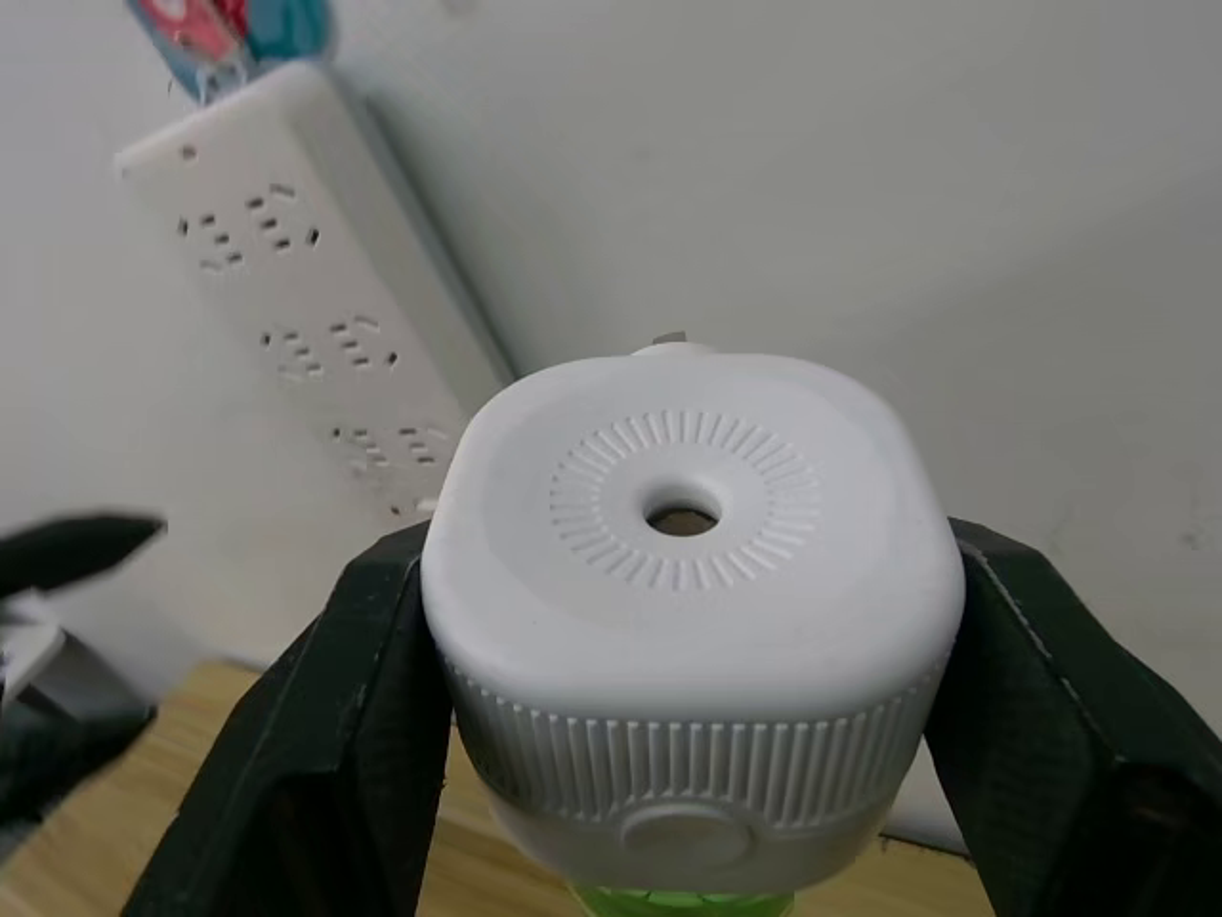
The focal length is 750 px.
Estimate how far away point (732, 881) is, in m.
0.080
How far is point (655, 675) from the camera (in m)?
0.064
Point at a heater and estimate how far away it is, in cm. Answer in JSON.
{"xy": [686, 575], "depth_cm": 7.4}
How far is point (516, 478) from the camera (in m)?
0.085
